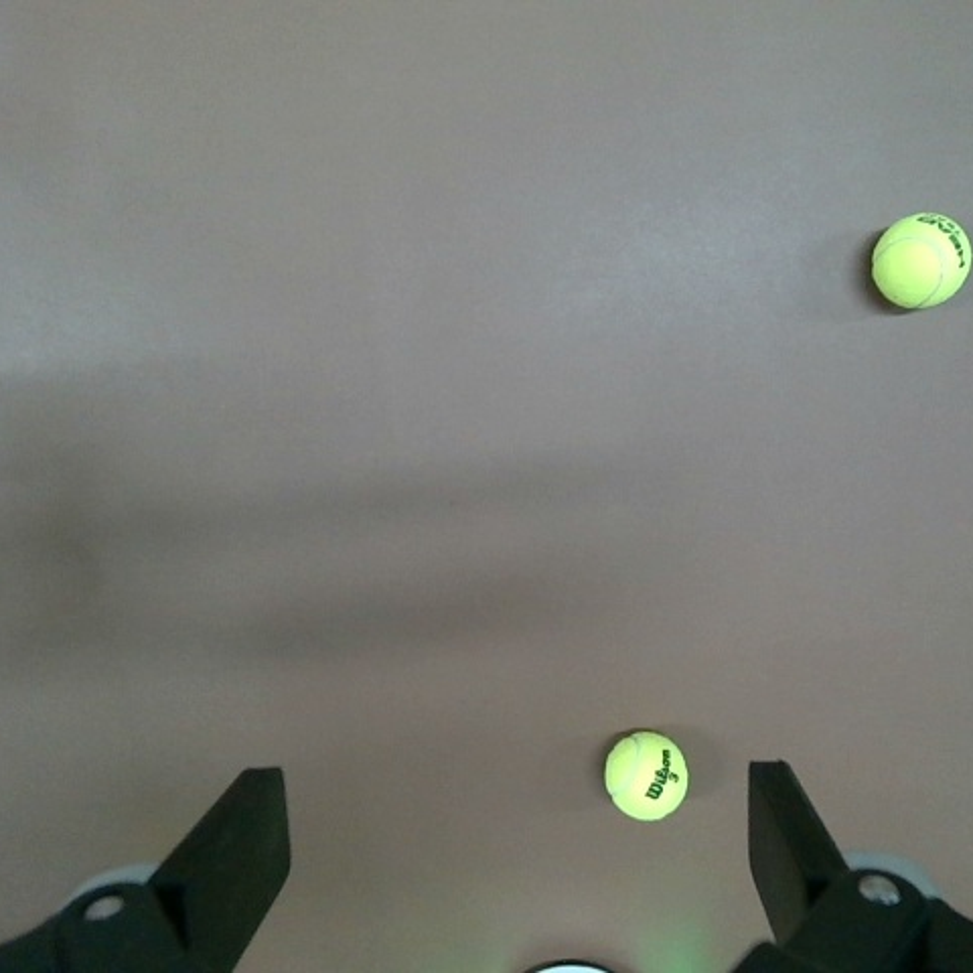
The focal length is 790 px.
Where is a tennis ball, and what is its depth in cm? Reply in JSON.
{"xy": [923, 252], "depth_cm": 54.8}
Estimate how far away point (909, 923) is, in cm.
9.8
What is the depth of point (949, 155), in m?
0.587
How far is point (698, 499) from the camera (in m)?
0.639
